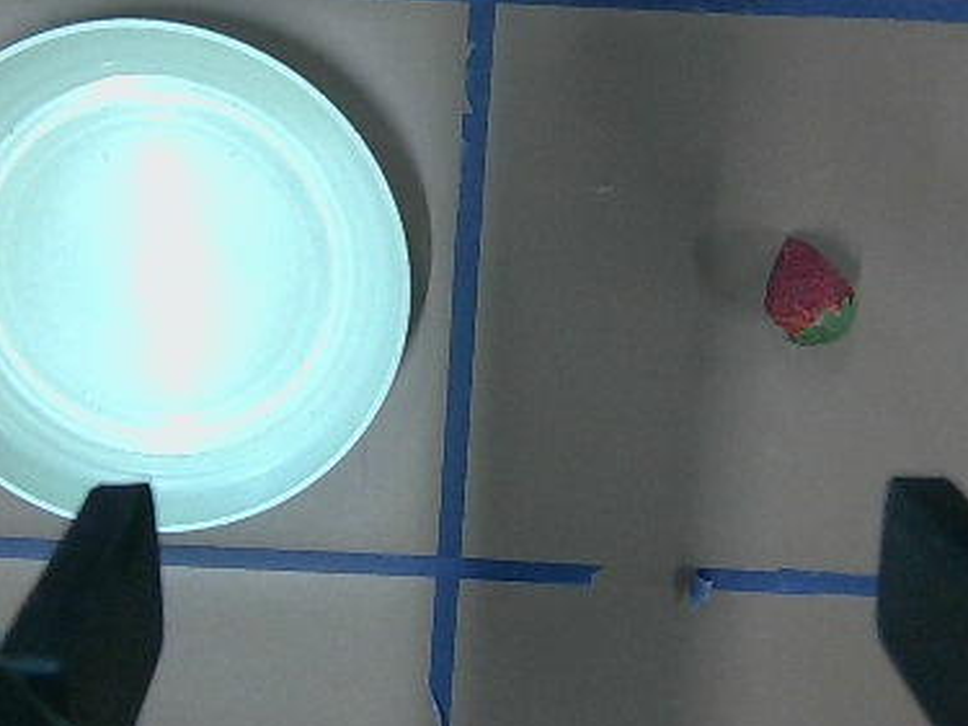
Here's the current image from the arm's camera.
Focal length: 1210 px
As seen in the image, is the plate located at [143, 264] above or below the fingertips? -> In the image, the plate located at [143, 264] is above the fingertips.
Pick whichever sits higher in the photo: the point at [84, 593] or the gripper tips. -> In the photo, the gripper tips appear higher than the point at [84, 593].
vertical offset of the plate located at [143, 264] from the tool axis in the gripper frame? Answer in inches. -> For the arm to point straight at the plate located at [143, 264], its up/down shift in the gripper's frame is 1.6in down.
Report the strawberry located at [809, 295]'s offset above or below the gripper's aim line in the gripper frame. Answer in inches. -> In gripper coordinates, the vertical correction needed to align with the strawberry located at [809, 295] is 1.9in down.
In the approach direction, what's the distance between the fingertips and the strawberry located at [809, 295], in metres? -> Along where the gripper points, the separation between its tips and the strawberry located at [809, 295] is 0.284m.
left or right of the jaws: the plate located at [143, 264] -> To bring the tool in line with the plate located at [143, 264], nudge it left.
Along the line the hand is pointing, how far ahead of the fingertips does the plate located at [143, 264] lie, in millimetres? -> Depth-wise, along the approach, the plate located at [143, 264] lies in front of the fingers by 300mm.
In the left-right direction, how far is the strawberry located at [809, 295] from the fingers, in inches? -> I need to move sideways to line up with the strawberry located at [809, 295], and the move is 4.8in right.
